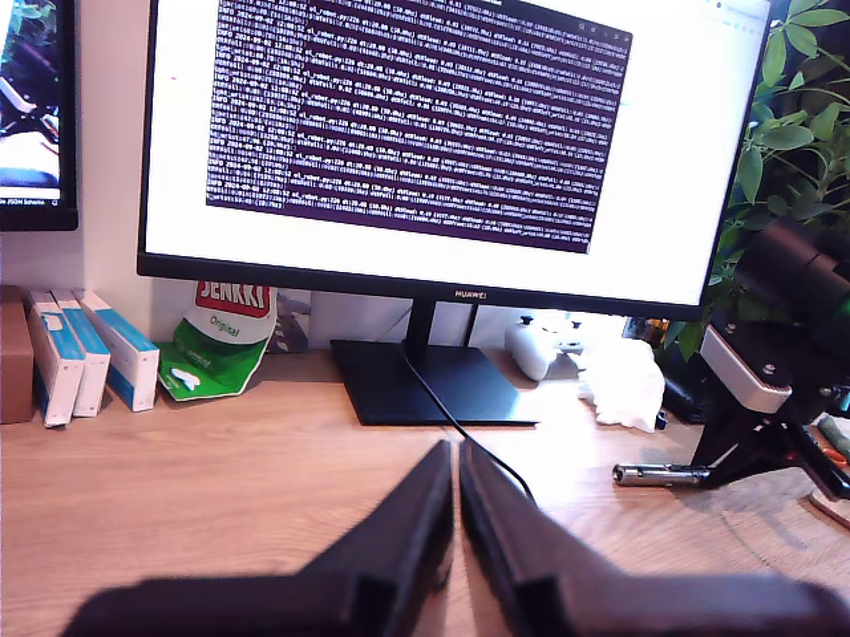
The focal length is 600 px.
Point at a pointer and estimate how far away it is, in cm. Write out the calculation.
Position in the image: (660, 473)
Opposite edges: (612, 475), (708, 475)
Apparent size = 708 - 612 = 96 px
Physical size ~ 8.6 cm
Depth = focal length * physical size / apparent size = 600 * 8.6 / 96 = 53.8 cm
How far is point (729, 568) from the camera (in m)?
0.44
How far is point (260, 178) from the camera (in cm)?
47.1
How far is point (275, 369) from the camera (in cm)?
60.8
